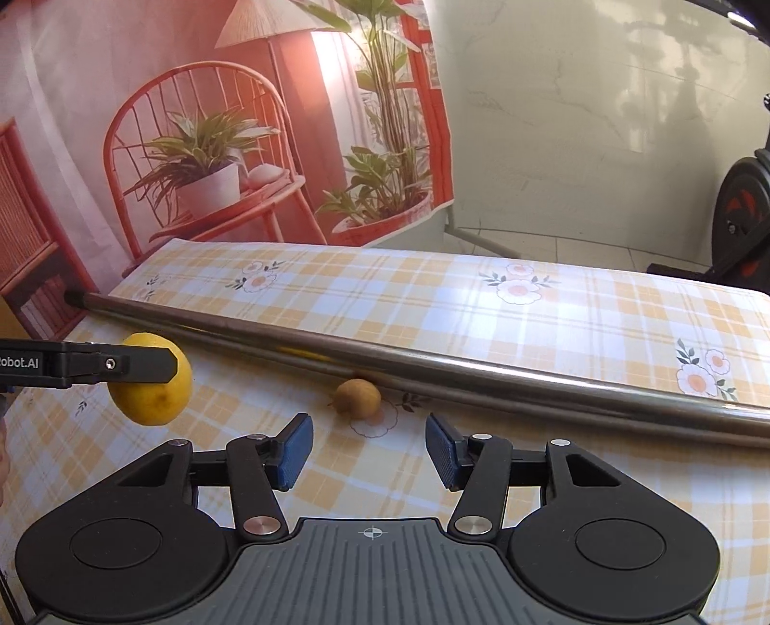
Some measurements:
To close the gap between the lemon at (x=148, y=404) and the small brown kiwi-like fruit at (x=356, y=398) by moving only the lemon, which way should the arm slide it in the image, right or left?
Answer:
right
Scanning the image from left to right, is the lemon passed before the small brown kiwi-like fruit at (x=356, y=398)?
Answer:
yes
